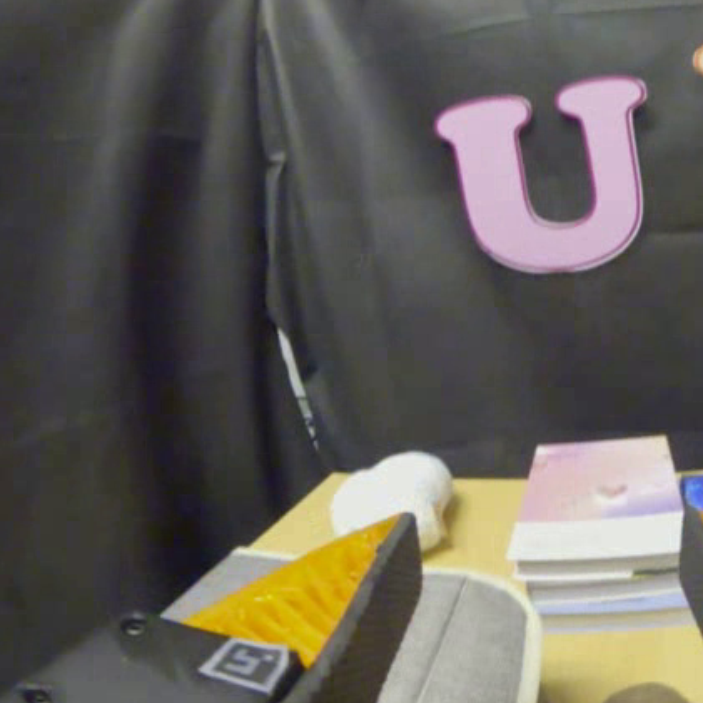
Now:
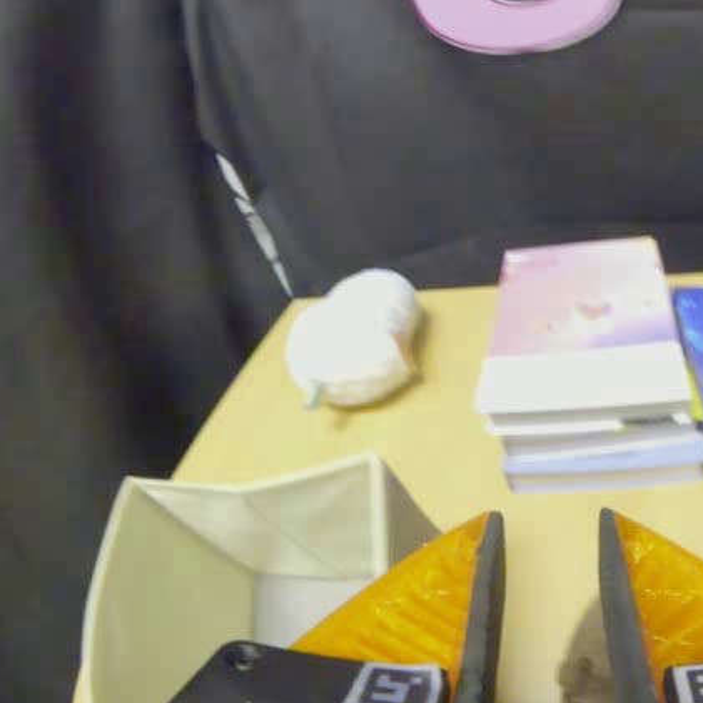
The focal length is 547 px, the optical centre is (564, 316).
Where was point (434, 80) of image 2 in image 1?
[480, 293]
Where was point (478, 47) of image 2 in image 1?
[520, 265]
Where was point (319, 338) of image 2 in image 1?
[358, 499]
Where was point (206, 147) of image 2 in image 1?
[269, 322]
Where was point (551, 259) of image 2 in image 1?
[575, 452]
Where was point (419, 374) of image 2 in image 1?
[449, 540]
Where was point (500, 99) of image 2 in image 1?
[536, 310]
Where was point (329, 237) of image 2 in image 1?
[372, 424]
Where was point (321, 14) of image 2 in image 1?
[387, 216]
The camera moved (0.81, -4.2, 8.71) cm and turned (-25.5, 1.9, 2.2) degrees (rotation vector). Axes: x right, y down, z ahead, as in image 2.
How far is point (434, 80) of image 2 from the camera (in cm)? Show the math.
In image 1: (480, 293)
Lens distortion: too large to triangulate
Depth ≈ 69.9 cm
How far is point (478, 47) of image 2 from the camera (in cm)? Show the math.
In image 1: (520, 265)
Lens distortion: too large to triangulate
Depth ≈ 66.4 cm
